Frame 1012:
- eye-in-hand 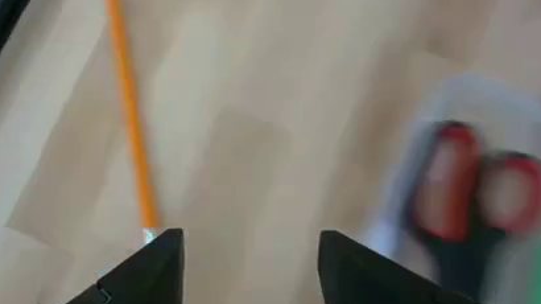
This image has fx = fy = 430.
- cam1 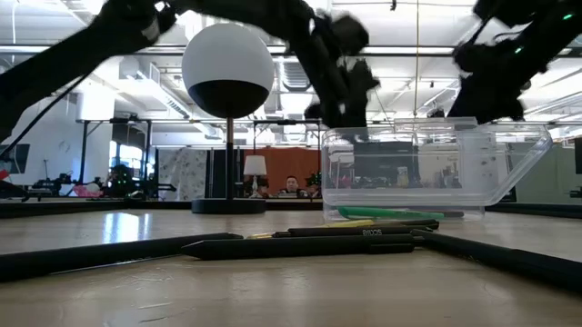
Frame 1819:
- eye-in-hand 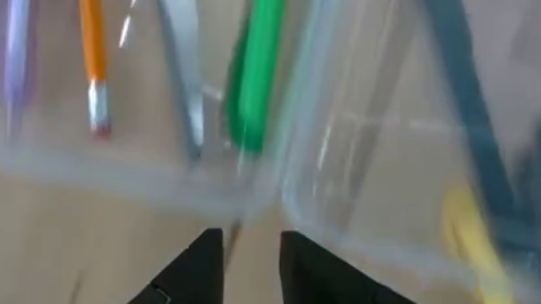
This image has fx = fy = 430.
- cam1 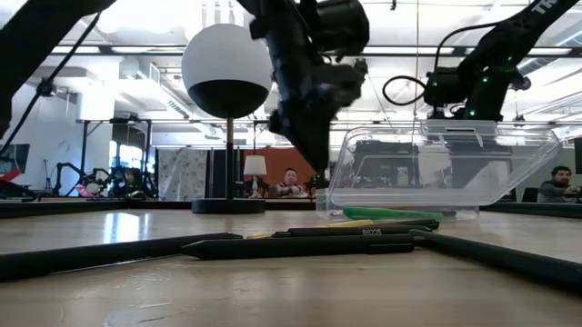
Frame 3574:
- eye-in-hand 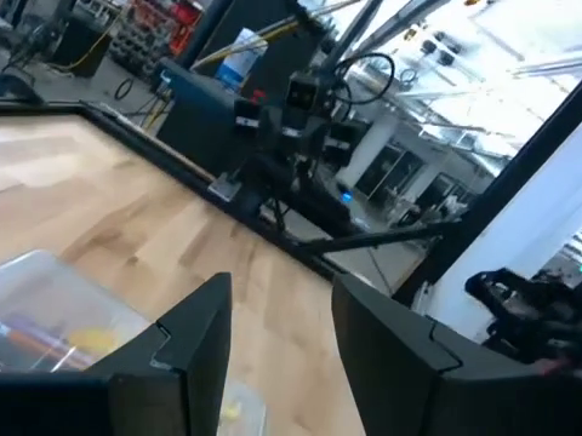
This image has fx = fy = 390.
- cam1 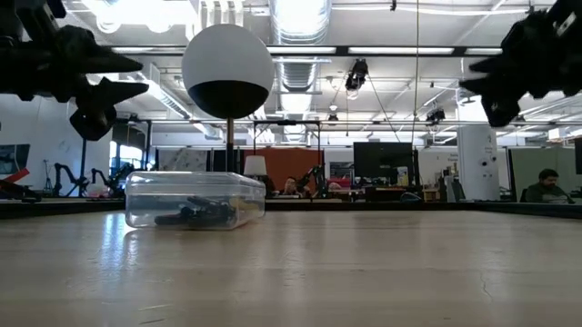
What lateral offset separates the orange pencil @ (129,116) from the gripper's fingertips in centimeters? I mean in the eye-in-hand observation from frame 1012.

Maybe 6.0 centimetres to the left.

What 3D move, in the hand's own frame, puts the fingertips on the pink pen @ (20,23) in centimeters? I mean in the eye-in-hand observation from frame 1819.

8.2 centimetres to the left, 5.4 centimetres up and 7.1 centimetres forward in the hand's frame.

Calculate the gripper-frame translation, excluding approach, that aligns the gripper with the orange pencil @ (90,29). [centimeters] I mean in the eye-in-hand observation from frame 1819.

Just 5.5 centimetres to the left and 5.1 centimetres up.

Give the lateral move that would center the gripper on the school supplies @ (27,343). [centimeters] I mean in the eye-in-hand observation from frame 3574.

Probably 16.4 centimetres to the left.

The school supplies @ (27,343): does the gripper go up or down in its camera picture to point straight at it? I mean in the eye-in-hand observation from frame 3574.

Should be down.

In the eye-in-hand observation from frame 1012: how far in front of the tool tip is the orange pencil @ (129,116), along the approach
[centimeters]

Approximately 15.3 centimetres.

